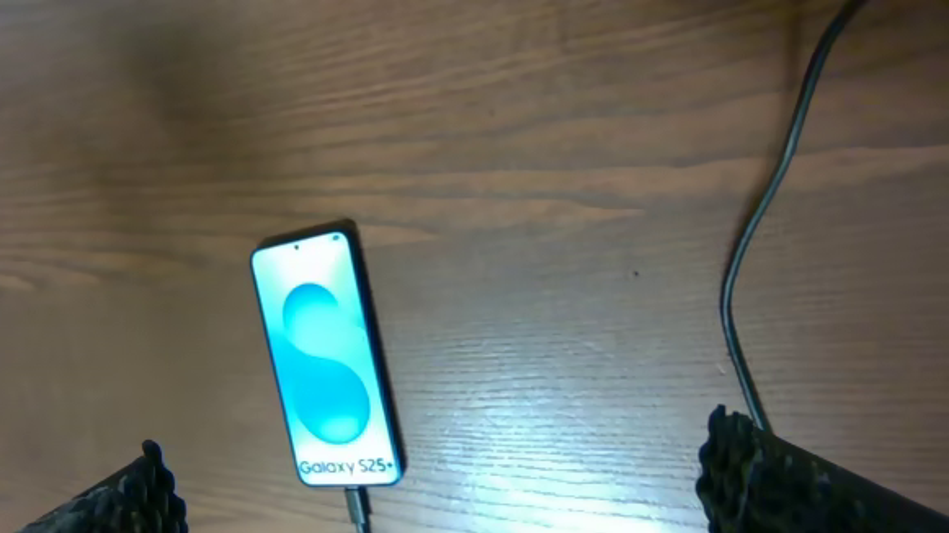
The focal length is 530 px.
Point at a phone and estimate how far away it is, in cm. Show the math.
Location: (307, 262)
Edges: (300, 231), (354, 484)
Apparent size = √((354 − 300)² + (484 − 231)²) = 259 px
Real size ≈ 16.0 cm
Distance from the camera = focal length × real size ÷ apparent size = 530 × 16.0 ÷ 259 = 32.7 cm
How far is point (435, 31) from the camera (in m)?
0.28
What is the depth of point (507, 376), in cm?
29.5
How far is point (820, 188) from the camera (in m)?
0.23
